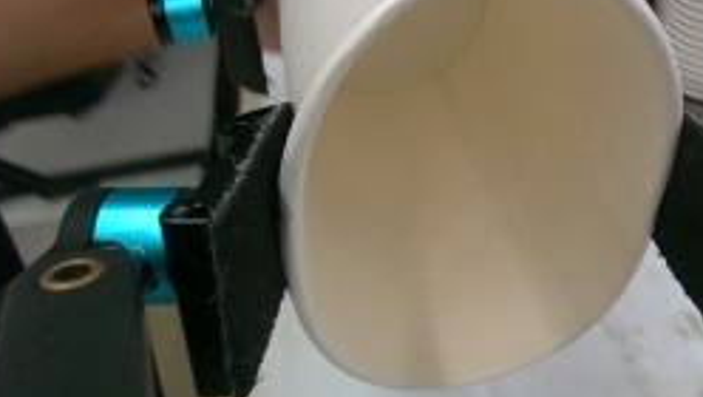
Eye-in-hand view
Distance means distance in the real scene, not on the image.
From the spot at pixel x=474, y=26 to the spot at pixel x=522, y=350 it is 9.1 centimetres.
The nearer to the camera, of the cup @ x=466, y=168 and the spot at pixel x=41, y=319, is the spot at pixel x=41, y=319.
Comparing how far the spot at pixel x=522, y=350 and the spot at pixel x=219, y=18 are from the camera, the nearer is the spot at pixel x=522, y=350.
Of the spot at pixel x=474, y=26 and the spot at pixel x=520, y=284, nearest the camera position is the spot at pixel x=520, y=284.
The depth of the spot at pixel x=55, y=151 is 161.2 centimetres.
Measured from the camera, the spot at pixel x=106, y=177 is 147.6 centimetres away.
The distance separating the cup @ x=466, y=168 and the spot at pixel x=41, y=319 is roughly 10.7 centimetres.
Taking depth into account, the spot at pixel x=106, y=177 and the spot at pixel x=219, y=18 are 142.4 centimetres apart.
